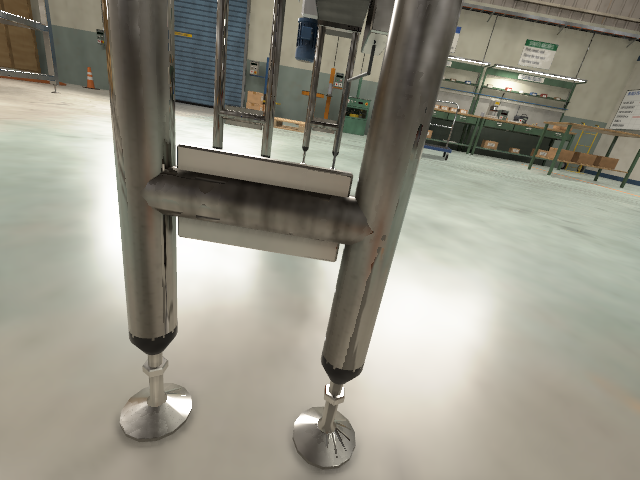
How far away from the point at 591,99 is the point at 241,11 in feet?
28.29

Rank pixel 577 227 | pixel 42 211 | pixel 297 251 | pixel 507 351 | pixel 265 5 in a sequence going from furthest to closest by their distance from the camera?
1. pixel 265 5
2. pixel 577 227
3. pixel 42 211
4. pixel 507 351
5. pixel 297 251

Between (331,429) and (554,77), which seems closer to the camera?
(331,429)

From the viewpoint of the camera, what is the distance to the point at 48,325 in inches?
20.44

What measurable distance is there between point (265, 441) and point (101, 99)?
245.84 inches

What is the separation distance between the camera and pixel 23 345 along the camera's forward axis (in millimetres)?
475

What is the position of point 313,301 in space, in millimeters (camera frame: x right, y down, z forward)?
(-15, 137, 709)

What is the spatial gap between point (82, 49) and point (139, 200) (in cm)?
1047.6

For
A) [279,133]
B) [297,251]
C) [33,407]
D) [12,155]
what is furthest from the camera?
[279,133]

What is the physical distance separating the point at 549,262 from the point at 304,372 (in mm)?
1153

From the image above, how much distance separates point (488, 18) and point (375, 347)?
9216 millimetres

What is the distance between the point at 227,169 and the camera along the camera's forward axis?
28.7 cm

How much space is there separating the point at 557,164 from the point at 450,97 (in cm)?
343.3

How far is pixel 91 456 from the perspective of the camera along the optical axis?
1.158 feet

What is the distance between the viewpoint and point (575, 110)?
783.3 cm

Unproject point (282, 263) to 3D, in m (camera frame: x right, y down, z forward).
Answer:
(-0.101, 0.063, 0.854)

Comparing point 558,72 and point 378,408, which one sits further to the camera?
point 558,72

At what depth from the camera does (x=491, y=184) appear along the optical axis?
10.153 ft

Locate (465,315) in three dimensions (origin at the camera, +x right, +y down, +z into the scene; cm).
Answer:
(34.8, 18.0, 75.9)

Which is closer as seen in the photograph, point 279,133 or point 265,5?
point 279,133

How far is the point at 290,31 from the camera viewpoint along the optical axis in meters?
7.46

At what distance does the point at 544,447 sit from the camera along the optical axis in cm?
45.7

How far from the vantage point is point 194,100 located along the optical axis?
8037 mm
